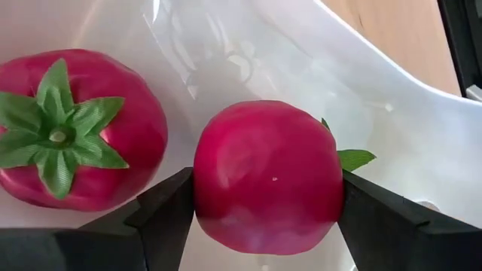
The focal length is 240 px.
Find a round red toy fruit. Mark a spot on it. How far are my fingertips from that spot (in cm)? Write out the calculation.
Where the fingertips would meet: at (265, 180), depth ≈ 11.0 cm
Round red toy fruit: at (84, 132), depth ≈ 8.1 cm
Forward = object depth - fingertip depth = 8.1 - 11.0 = -2.9 cm
Right of the fingertips ≈ -6.3 cm
Down from the fingertips ≈ -2.1 cm
Straight-line distance = sqrt(forward^2 + right^2 + down^2) = sqrt((-2.9)^2 + (-6.3)^2 + (-2.1)^2) = 7.2 cm
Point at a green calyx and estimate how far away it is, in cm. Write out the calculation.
Position in the image: (50, 139)
Opposite edges: (57, 61), (66, 195)
Size in the image = sqrt((66 - 57)^2 + (195 - 61)^2) = 134 px
True size ≈ 4.5 cm
Distance from the camera = focal length * true size / size in the image = 240 * 4.5 / 134 = 8.1 cm
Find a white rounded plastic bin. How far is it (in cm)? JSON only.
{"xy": [218, 52], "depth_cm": 14.0}
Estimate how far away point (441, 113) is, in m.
0.164
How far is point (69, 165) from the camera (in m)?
0.081
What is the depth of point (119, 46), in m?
0.133
